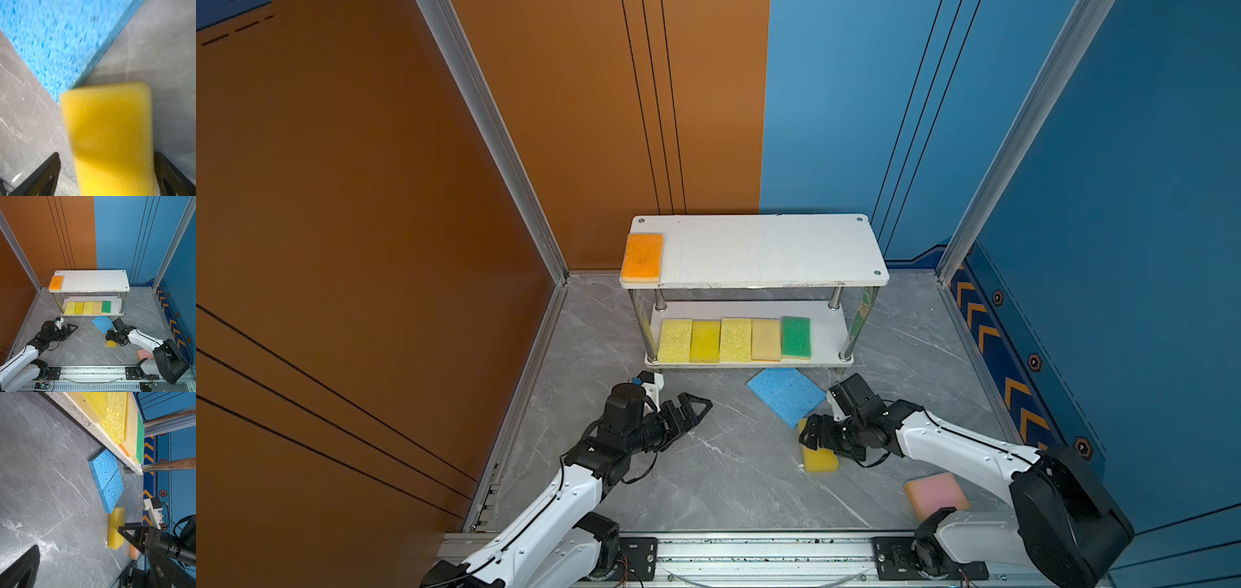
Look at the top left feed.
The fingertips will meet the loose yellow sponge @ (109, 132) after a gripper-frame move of 0.3 cm to the right, 3.0 cm up and 0.3 cm back.
